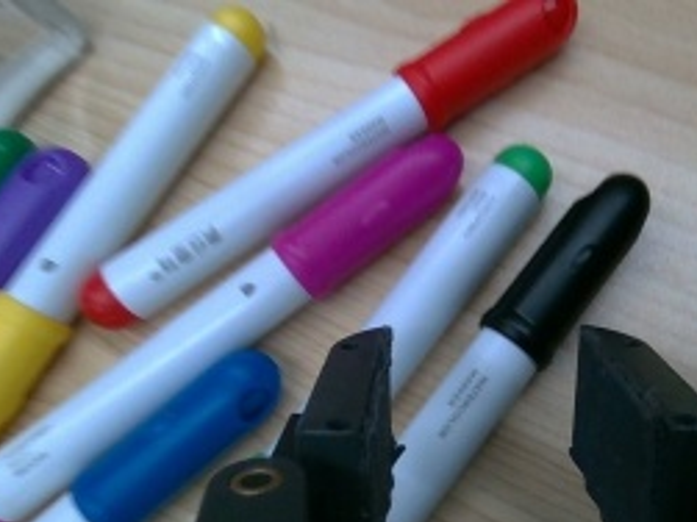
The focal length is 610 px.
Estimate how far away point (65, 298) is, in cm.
13.8
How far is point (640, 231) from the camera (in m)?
0.142
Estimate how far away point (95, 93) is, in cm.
16.5
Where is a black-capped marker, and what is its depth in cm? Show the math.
Location: (531, 317)
Endpoints: (472, 345), (525, 385)
Size in pixels = sqrt((525 - 472)^2 + (385 - 345)^2) = 66 px
Actual size ≈ 1.4 cm
Distance from the camera = focal length * actual size / size in pixels = 610 * 1.4 / 66 = 12.9 cm
